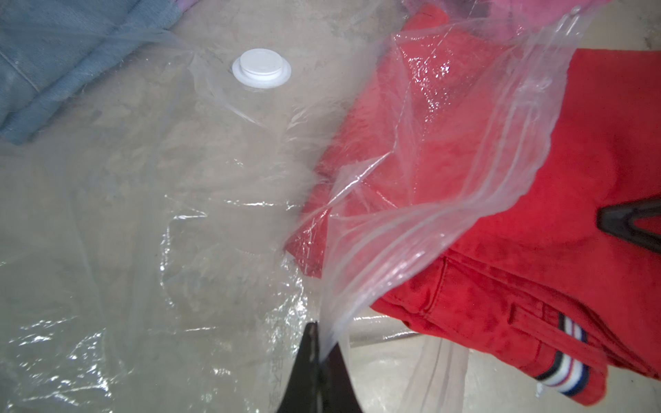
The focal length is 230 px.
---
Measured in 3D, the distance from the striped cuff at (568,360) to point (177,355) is 26.7 cm.
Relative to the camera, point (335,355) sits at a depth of 7.9 cm.
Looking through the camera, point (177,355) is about 17.9 cm away.
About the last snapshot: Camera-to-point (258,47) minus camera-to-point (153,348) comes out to 9.9 cm.
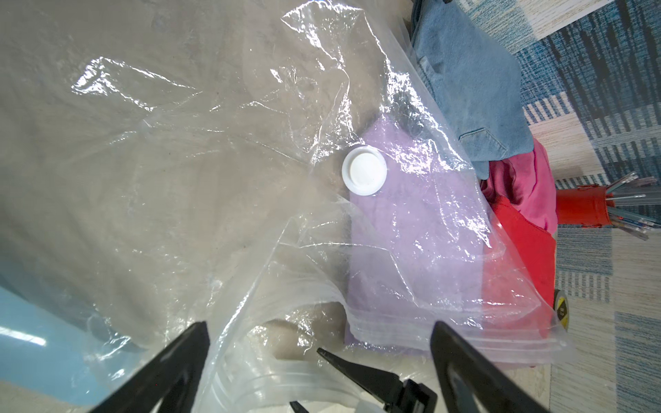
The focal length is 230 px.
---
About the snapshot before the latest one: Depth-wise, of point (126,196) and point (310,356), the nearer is point (310,356).
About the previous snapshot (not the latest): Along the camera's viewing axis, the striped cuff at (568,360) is 14.1 cm out.
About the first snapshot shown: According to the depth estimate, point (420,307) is 15.7 cm from the camera.
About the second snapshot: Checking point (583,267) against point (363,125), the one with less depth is point (363,125).
